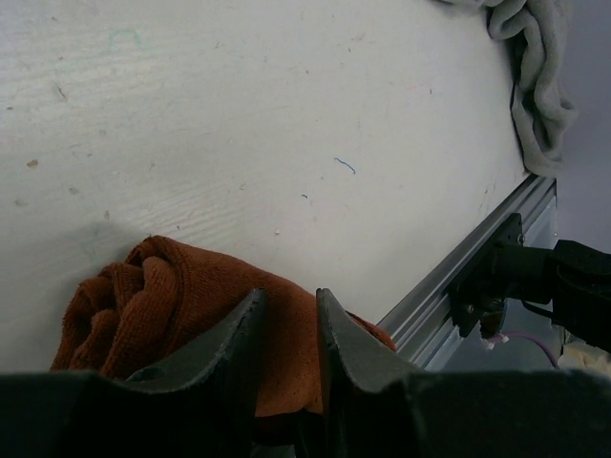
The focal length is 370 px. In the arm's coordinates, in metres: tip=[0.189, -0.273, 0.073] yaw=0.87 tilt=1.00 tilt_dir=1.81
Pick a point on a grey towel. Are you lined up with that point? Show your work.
Grey towel: at (537, 23)
Going straight down, the gripper lands at: (281, 290)
Offset right in the image ≈ 0.366 m
Offset up in the image ≈ 0.227 m
Image right, in the arm's axes = (cos(yaw), sin(yaw)) = (cos(0.87), sin(0.87)) = (0.645, 0.764)
Image up, in the arm's axes = (-sin(yaw), cos(yaw)) = (-0.764, 0.645)
Move = offset right · image right + offset up · image up = 0.366 · (0.645, 0.764) + 0.227 · (-0.764, 0.645) = (0.063, 0.426) m
Target = tip + move = (0.189, -0.273) + (0.063, 0.426) = (0.252, 0.153) m
Distance to move = √(0.063² + 0.426²) = 0.431 m
Lined up (within 0.02 m)? 0.431 ≥ 0.02, so no
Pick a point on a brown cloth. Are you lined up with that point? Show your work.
Brown cloth: at (130, 315)
Going straight down, the gripper lands at: (281, 290)
Offset right in the image ≈ -0.055 m
Offset up in the image ≈ -0.001 m
Image right, in the arm's axes = (cos(yaw), sin(yaw)) = (cos(0.87), sin(0.87)) = (0.645, 0.764)
Image up, in the arm's axes = (-sin(yaw), cos(yaw)) = (-0.764, 0.645)
Move = offset right · image right + offset up · image up = -0.055 · (0.645, 0.764) + (-0.001) · (-0.764, 0.645) = (-0.035, -0.043) m
Target = tip + move = (0.189, -0.273) + (-0.035, -0.043) = (0.154, -0.316) m
Distance to move = √((-0.035)² + (-0.043)²) = 0.055 m
Lined up (within 0.02 m)? 0.055 ≥ 0.02, so no
